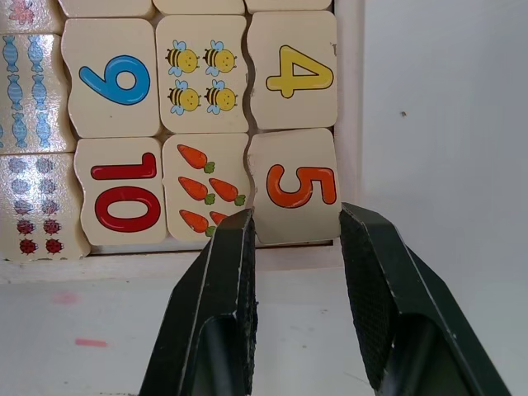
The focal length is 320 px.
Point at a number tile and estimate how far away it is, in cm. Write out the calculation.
Location: (292, 162)
Opposite edges: (288, 131), (300, 242)
Size in the image = sqrt((300 - 288)^2 + (242 - 131)^2) = 112 px
Real size: about 3.5 cm
Depth = focal length * real size / size in the image = 320 * 3.5 / 112 = 10.0 cm
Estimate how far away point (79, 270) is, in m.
0.112
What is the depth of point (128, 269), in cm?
11.2
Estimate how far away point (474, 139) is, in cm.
10.9
